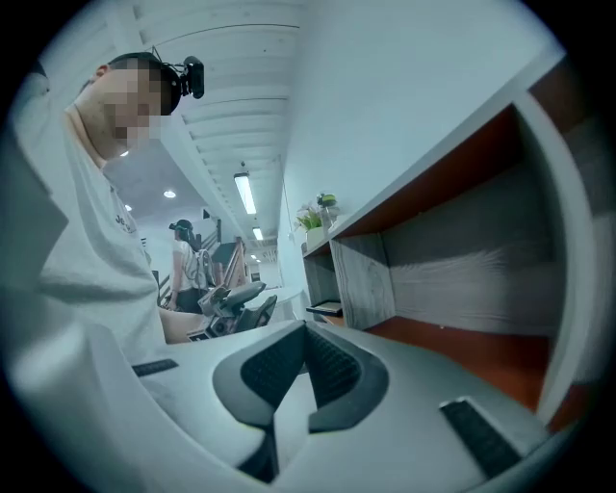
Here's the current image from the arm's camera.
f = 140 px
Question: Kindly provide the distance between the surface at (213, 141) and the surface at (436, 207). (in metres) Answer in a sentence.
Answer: The vector from the surface at (213, 141) to the surface at (436, 207) has a length of 2.097 metres.

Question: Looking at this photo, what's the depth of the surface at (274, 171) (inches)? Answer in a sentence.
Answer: The distance from the camera to the surface at (274, 171) is 83.2 inches.

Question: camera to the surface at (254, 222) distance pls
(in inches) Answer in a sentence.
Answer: The surface at (254, 222) appears at a camera distance of 147.2 inches.

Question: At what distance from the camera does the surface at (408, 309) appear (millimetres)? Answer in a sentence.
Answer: Looking through the camera, the surface at (408, 309) is about 251 millimetres away.

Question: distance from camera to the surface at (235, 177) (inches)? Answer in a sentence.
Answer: The camera is separated from the surface at (235, 177) by 62.9 inches.

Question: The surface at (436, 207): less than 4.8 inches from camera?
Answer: No

